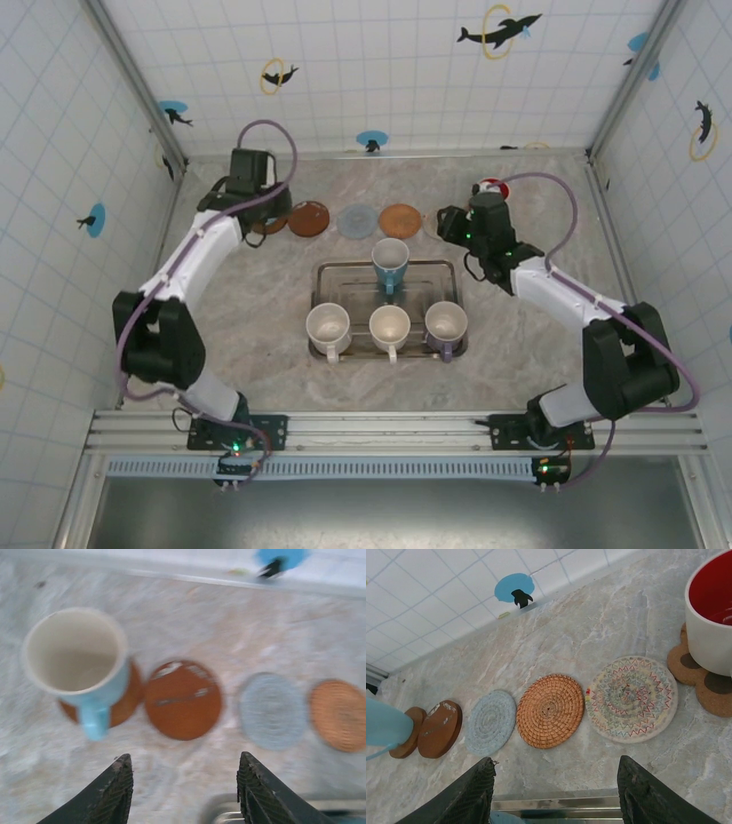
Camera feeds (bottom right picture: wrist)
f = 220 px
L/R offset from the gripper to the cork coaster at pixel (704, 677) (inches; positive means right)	6.0
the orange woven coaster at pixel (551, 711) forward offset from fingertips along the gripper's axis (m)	0.191
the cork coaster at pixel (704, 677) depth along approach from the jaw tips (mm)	138
